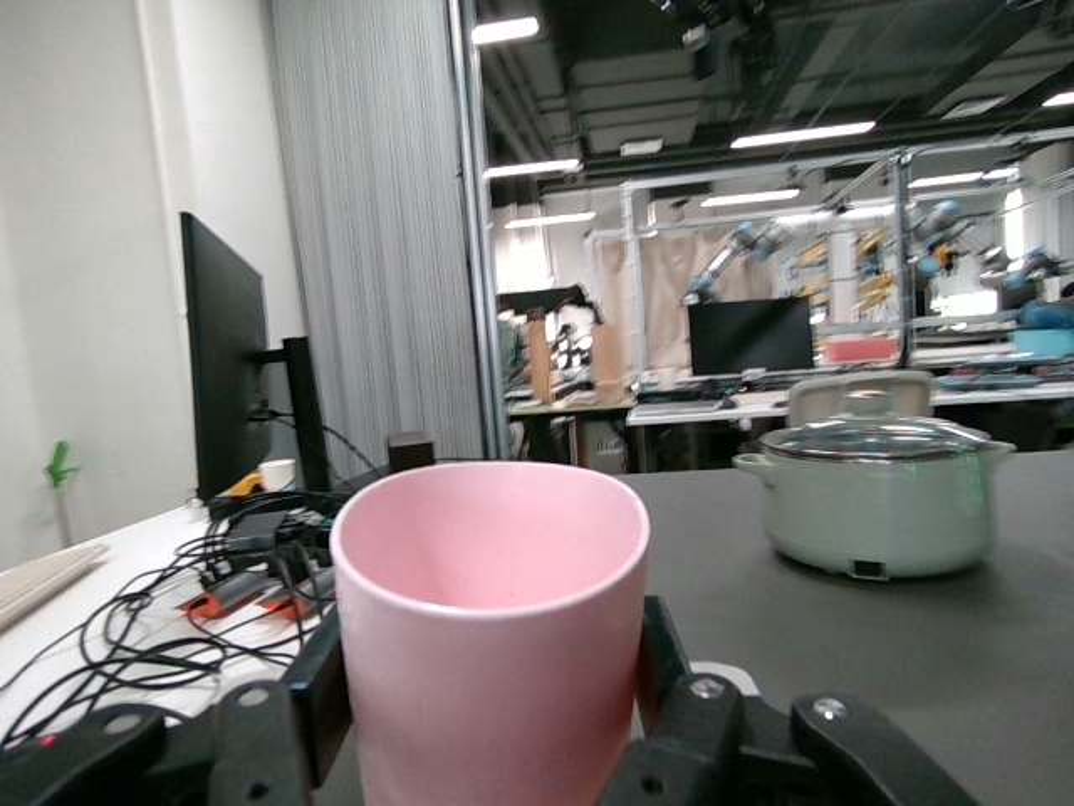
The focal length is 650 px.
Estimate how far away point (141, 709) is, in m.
0.109
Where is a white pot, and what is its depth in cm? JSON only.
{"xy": [875, 496], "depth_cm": 66.5}
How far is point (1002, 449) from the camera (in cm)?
69.2
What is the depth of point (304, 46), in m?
2.587
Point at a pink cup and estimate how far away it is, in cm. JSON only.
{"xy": [490, 578], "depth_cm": 15.7}
